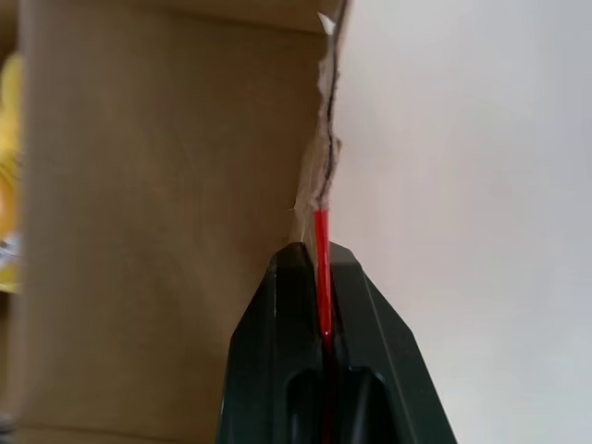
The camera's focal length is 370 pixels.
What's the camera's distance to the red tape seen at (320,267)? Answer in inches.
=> It's about 2.7 in away.
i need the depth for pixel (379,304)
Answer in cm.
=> The camera is 6.6 cm from pixel (379,304).
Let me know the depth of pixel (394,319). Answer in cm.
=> Close to 6.4 cm.
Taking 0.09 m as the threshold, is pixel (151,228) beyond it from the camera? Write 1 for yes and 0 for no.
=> 1
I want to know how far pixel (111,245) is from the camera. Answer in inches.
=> That's 4.7 in.
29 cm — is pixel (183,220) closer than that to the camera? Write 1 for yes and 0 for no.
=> 1
